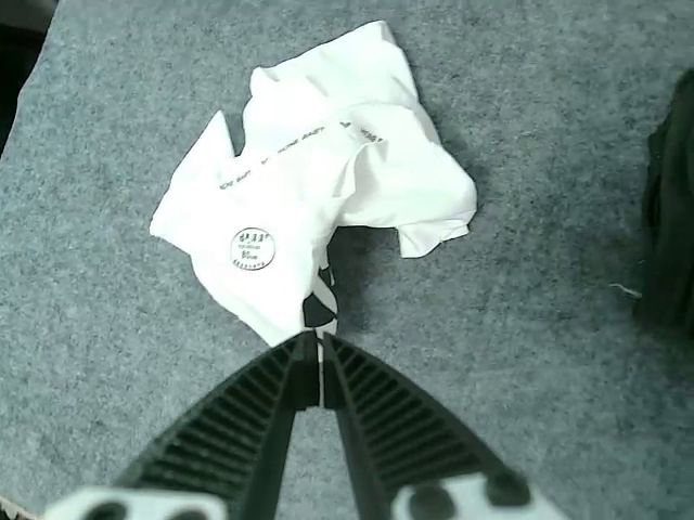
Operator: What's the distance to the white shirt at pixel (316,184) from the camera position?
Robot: I'd estimate 0.246 m.
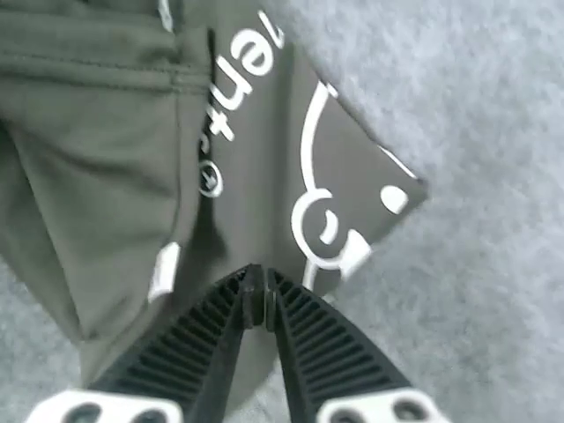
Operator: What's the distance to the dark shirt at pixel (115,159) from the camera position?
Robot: I'd estimate 0.145 m.
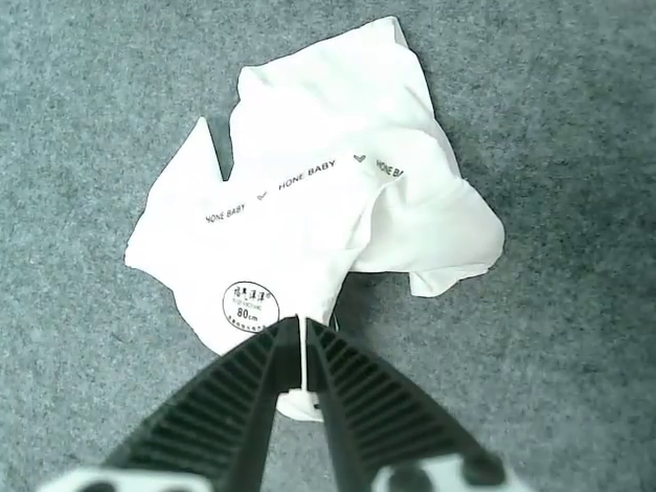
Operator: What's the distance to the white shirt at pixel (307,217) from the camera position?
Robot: I'd estimate 0.202 m.
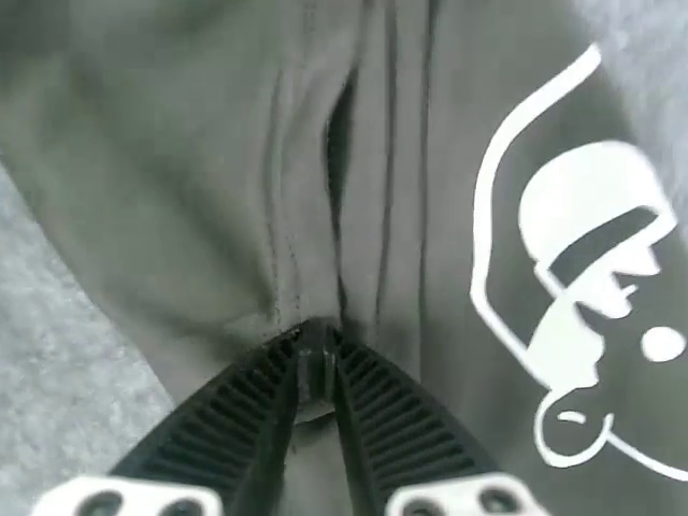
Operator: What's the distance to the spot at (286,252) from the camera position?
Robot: I'd estimate 0.125 m.
